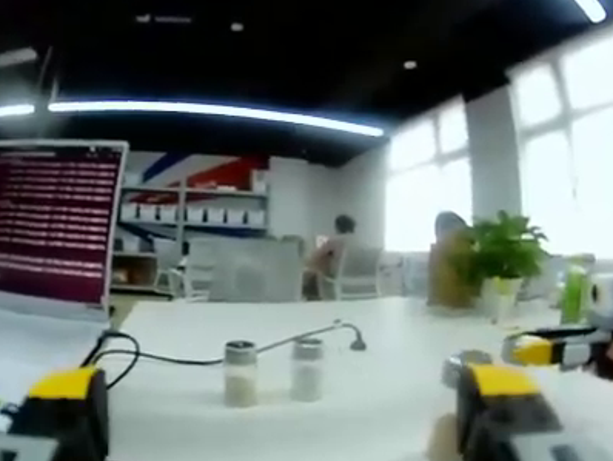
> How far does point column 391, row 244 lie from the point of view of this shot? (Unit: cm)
The camera is 443.6 centimeters from point column 391, row 244.
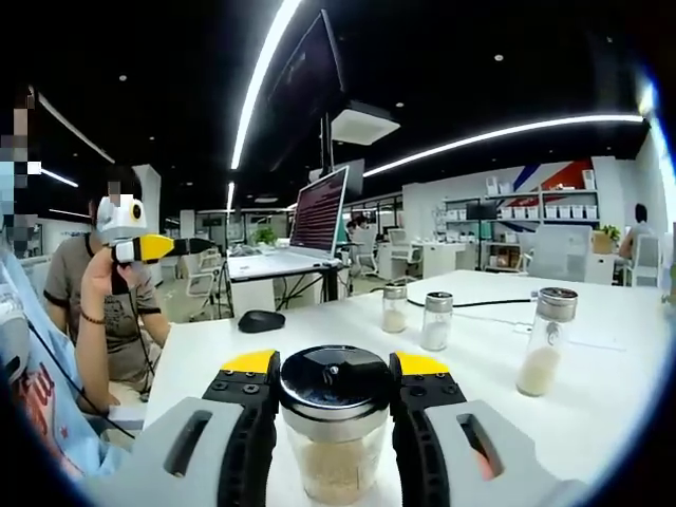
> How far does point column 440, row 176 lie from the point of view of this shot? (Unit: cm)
The camera is 473.5 centimeters from point column 440, row 176.
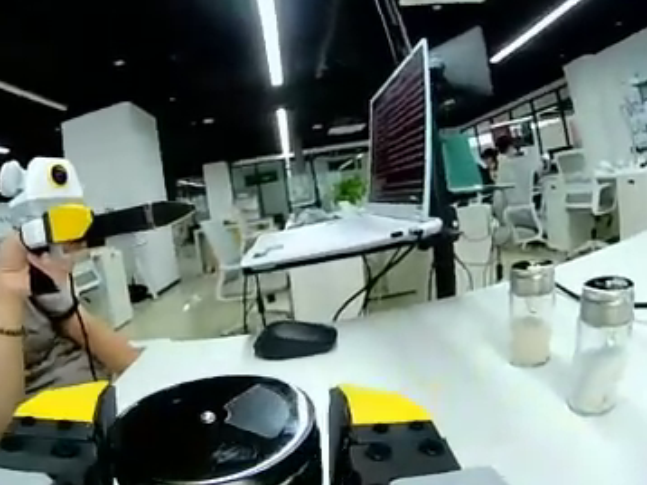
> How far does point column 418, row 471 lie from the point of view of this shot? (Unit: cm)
The camera is 6.5 centimeters from point column 418, row 471.
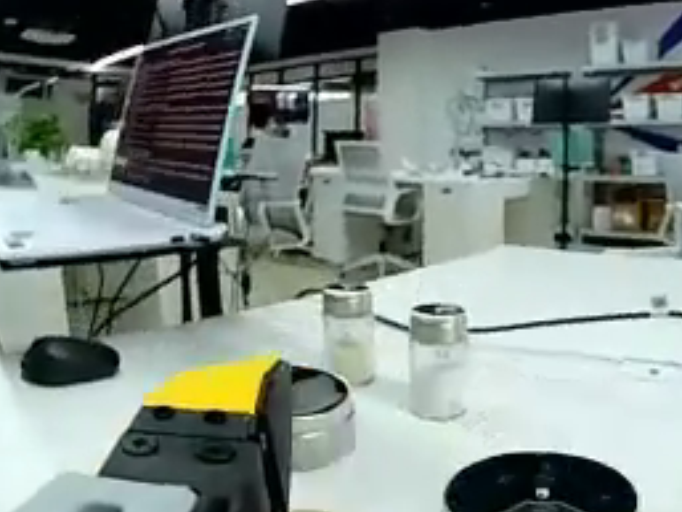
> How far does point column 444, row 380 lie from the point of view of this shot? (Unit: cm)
The camera is 42.8 centimeters from point column 444, row 380.
